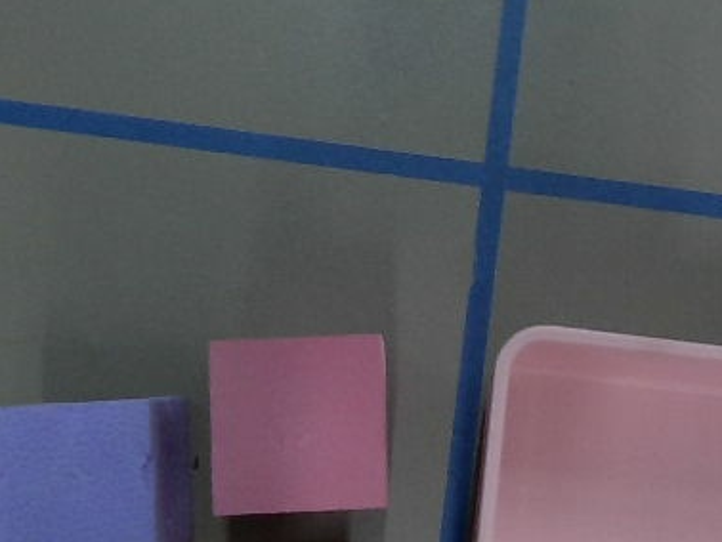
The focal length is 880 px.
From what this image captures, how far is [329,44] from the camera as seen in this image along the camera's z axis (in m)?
0.382

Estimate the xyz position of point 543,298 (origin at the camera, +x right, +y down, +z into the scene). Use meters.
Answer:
(0.077, 0.012, 0.366)

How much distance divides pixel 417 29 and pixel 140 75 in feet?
0.386

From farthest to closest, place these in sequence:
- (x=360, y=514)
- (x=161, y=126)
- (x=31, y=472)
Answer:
1. (x=161, y=126)
2. (x=360, y=514)
3. (x=31, y=472)

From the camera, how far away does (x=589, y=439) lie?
0.356 m

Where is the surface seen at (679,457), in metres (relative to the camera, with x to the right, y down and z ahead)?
(0.132, 0.077, 0.354)

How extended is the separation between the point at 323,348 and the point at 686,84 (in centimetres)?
19.8

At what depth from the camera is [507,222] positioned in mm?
370

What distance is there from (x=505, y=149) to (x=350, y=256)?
7.9 centimetres

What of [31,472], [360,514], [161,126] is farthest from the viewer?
[161,126]

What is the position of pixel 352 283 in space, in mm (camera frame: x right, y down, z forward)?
(-3, 5, 370)

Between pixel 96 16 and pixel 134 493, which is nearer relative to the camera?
pixel 134 493

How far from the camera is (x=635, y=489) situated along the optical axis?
353mm

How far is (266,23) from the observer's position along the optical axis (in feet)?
1.261

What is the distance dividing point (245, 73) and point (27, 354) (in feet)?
0.483

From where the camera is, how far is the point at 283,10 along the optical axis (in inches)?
15.15

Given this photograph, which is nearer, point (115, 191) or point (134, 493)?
point (134, 493)

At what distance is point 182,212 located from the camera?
376 millimetres

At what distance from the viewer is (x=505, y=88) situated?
0.376 metres

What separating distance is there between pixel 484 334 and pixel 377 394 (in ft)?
0.254

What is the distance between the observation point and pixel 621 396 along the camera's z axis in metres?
0.358

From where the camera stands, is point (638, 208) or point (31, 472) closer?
point (31, 472)

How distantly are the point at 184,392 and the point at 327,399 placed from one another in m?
0.087
